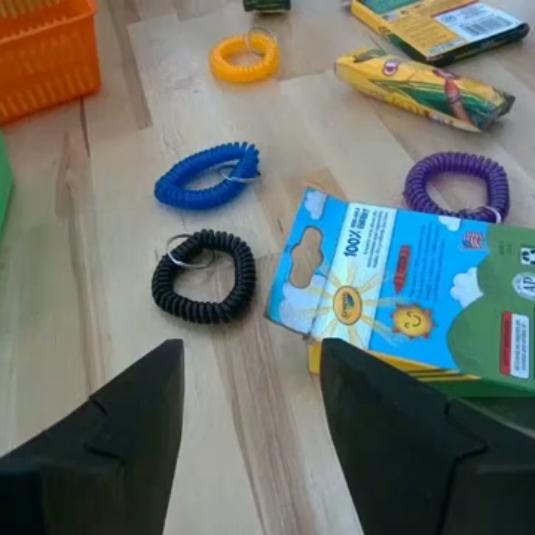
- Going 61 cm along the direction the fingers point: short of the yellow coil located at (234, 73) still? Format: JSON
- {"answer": false}
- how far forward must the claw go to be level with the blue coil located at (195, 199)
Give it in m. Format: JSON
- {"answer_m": 0.155}
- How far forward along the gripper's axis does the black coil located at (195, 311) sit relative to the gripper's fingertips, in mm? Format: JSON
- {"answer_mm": 95}
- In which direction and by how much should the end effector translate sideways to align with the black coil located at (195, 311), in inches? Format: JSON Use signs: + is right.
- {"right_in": -0.7}
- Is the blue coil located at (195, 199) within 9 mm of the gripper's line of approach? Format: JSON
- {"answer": false}
